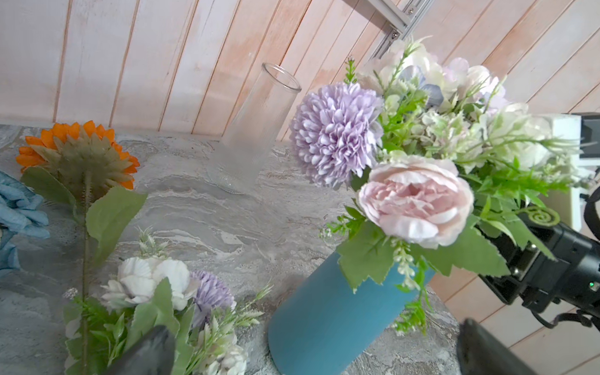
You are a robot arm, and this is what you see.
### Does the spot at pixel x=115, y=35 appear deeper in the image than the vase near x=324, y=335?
Yep

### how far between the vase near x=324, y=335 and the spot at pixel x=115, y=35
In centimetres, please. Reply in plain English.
As the crow flies, the vase near x=324, y=335 to the spot at pixel x=115, y=35 is 45.4 centimetres.

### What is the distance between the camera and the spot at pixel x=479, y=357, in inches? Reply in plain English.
From the lens, the spot at pixel x=479, y=357 is about 3.2 inches away.

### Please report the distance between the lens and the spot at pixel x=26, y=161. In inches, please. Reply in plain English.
In camera coordinates, the spot at pixel x=26, y=161 has a depth of 12.0 inches.

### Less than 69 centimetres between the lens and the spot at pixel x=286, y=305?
Yep

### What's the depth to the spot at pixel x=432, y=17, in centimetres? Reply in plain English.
The range from the camera to the spot at pixel x=432, y=17 is 68.2 centimetres.

